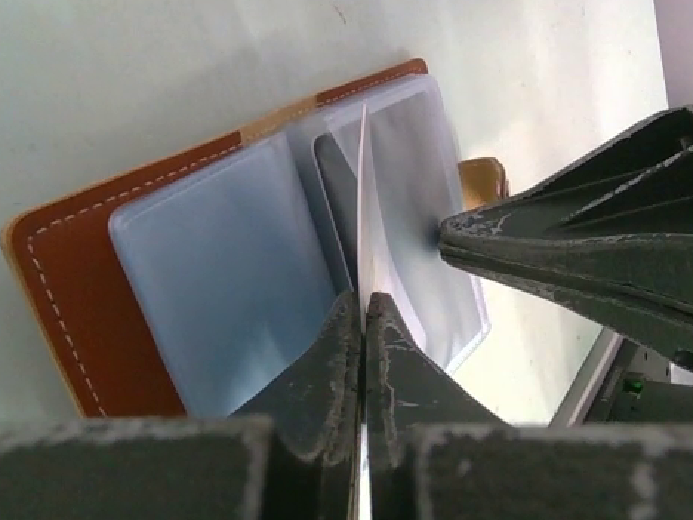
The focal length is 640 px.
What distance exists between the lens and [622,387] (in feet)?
1.193

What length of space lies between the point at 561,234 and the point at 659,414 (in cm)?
22.2

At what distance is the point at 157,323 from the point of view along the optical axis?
129 millimetres

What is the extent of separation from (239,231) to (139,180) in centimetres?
2.4

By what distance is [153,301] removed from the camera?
12.8 cm

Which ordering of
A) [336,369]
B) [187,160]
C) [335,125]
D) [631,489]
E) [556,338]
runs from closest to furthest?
1. [631,489]
2. [336,369]
3. [187,160]
4. [335,125]
5. [556,338]

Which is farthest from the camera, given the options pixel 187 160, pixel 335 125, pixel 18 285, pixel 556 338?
pixel 556 338

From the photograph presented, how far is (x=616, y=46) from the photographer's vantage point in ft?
1.309

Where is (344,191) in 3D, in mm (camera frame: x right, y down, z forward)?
(0, -18, 167)

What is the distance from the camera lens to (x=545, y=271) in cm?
16.8

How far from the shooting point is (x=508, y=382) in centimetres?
27.7

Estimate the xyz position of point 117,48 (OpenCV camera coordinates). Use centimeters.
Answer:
(-4.9, -4.6, 13.6)

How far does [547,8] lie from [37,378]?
289 mm

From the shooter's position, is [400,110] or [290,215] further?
[400,110]

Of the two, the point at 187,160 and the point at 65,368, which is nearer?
the point at 65,368

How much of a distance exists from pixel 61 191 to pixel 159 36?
4.3 cm

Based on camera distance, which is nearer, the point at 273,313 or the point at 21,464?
the point at 21,464

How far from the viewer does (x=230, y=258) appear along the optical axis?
5.63 inches

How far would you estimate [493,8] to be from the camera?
0.878 feet

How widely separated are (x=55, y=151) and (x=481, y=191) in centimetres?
14.8

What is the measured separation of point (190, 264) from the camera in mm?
135

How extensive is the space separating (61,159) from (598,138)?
1.062 feet

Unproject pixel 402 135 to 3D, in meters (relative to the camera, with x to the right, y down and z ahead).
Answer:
(0.016, -0.037, 0.185)
